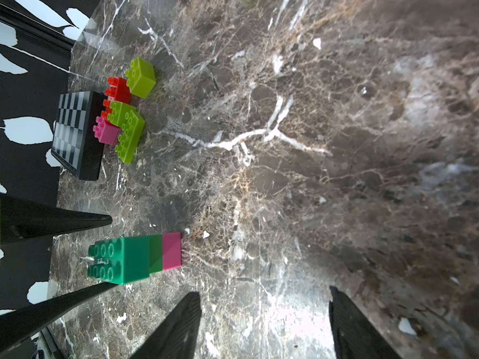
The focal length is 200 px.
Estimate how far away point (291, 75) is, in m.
0.14
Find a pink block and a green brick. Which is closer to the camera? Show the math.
Pink block: at (172, 238), depth ≈ 19.6 cm
Green brick: at (140, 83), depth ≈ 25.8 cm
Depths: 19.6 < 25.8
Closer: pink block
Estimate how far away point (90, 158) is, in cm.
35.3
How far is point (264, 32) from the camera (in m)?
0.16
